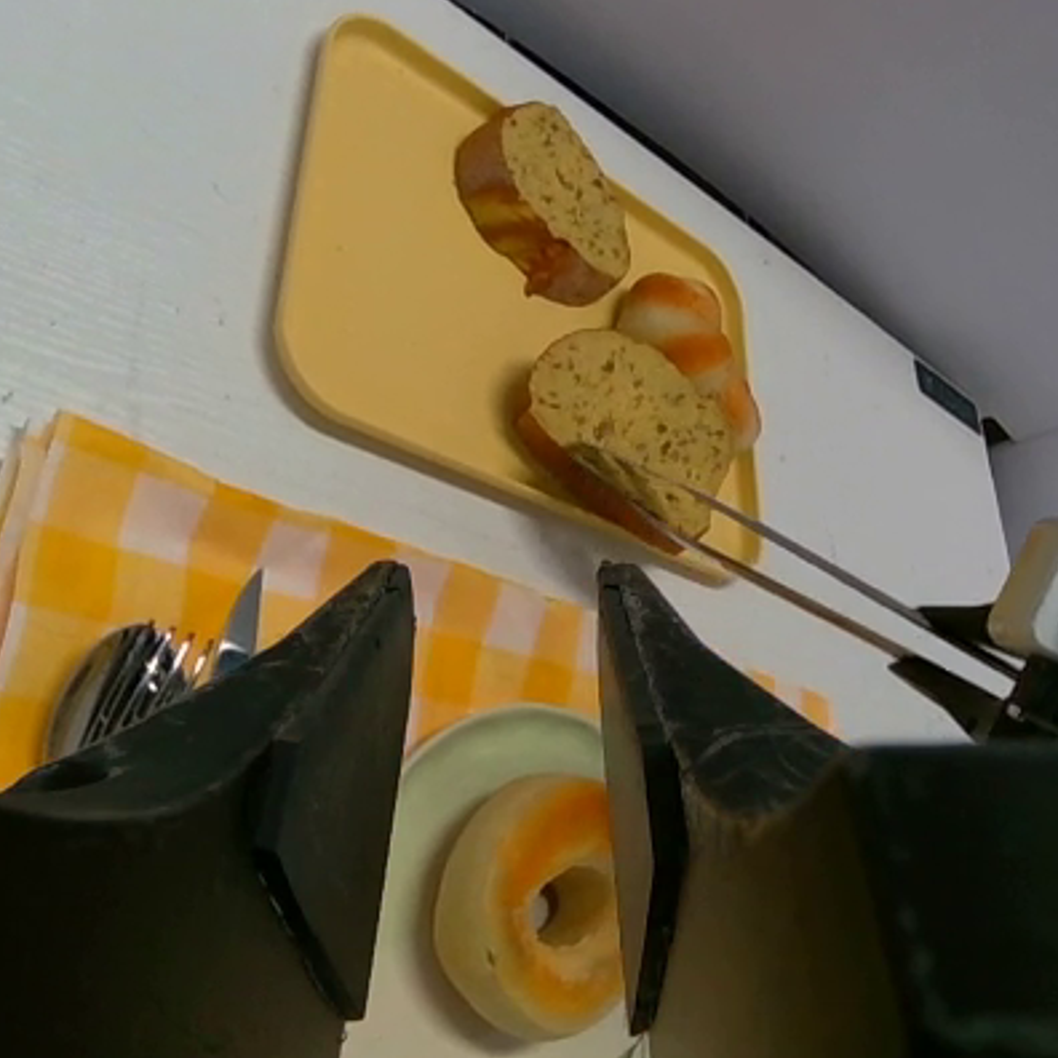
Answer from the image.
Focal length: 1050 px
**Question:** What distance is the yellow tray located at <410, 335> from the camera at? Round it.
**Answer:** about 47 centimeters

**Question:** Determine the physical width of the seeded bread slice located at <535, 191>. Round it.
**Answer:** about 10 centimeters

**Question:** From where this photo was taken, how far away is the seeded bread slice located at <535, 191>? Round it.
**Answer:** about 52 centimeters

